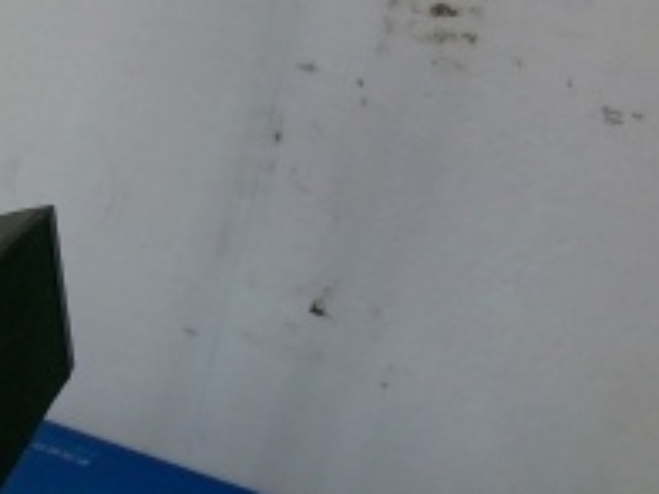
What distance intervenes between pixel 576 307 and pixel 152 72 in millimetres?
207

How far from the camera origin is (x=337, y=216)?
12.26 inches

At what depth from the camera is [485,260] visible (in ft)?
0.997

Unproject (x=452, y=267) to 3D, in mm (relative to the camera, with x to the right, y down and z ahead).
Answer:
(51, 8, 306)

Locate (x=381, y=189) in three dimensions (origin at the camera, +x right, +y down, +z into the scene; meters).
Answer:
(0.022, -0.024, 0.308)

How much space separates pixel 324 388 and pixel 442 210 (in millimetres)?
92

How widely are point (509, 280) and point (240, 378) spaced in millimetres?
123

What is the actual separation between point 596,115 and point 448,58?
64 millimetres

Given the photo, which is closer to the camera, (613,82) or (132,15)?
(613,82)

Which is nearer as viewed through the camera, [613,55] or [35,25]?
[613,55]

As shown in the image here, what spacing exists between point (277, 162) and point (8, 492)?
0.540 feet

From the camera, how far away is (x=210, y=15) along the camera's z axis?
31.3 cm

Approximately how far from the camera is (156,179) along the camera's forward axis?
32.2 cm

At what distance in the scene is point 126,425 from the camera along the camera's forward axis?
33.2cm

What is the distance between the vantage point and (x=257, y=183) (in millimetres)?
315

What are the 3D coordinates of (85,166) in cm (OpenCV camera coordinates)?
(-10.9, -3.6, 32.6)

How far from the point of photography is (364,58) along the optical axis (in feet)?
1.000

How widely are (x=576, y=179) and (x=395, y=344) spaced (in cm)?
10.1

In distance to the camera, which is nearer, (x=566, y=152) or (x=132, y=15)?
(x=566, y=152)

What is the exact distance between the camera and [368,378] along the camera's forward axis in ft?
1.033

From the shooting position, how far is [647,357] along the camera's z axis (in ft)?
0.977
